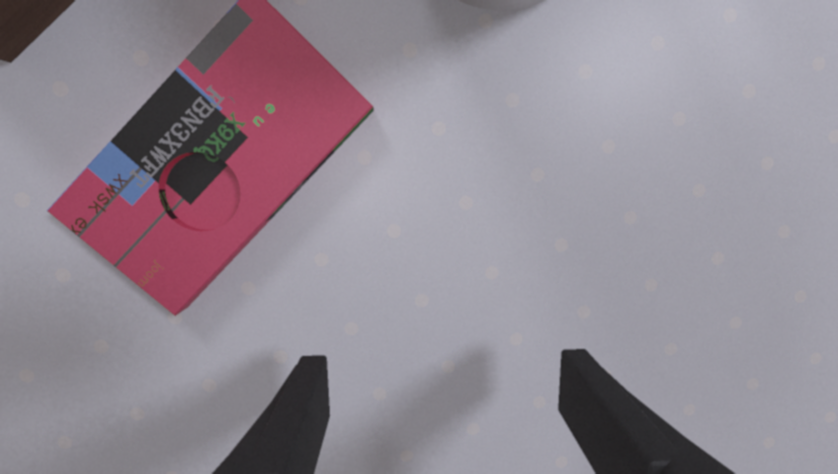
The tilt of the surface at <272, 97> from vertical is 90 deg.
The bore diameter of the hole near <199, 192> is 23 millimeters.
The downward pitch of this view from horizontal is 81 deg.
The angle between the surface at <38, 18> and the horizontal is 90 deg.
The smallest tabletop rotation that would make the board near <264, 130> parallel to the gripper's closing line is 45 deg.
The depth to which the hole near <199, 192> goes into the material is 4 millimeters.
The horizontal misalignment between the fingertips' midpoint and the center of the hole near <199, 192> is 87 millimeters.
